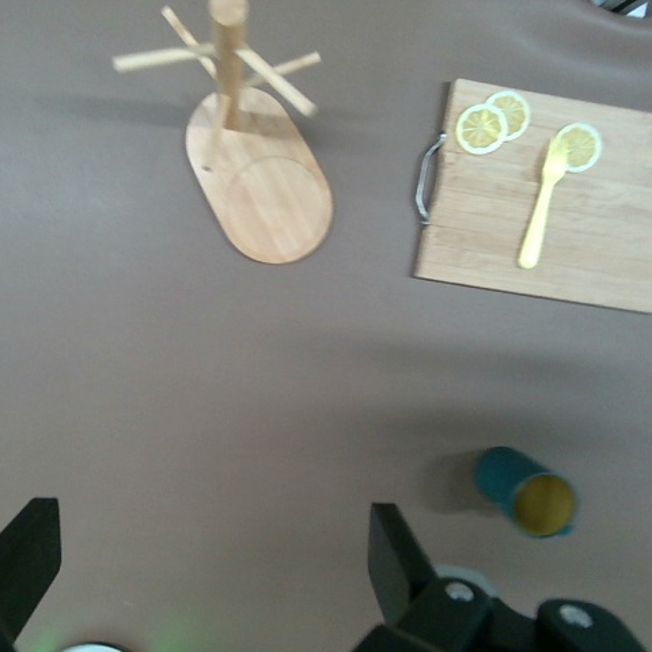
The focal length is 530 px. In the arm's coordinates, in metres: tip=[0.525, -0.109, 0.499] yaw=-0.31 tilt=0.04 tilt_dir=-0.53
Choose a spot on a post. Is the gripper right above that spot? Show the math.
Post: pixel (224, 34)
Where the gripper would land: (225, 342)
Error right in the image ≈ 0.008 m
Error up in the image ≈ 0.246 m
Image right, in the arm's axes = (cos(yaw), sin(yaw)) = (cos(-0.31), sin(-0.31)) = (0.952, -0.305)
Image up, in the arm's axes = (-sin(yaw), cos(yaw)) = (0.305, 0.952)
Move = error right × image right + error up × image up = 0.008 × (0.952, -0.305) + 0.246 × (0.305, 0.952) = (0.083, 0.232) m
Target = tip + move = (0.525, -0.109) + (0.083, 0.232) = (0.608, 0.123) m
Distance to move = √(0.083² + 0.232²) = 0.246 m
Lined up (within 0.02 m)? 0.246 ≥ 0.02, so no
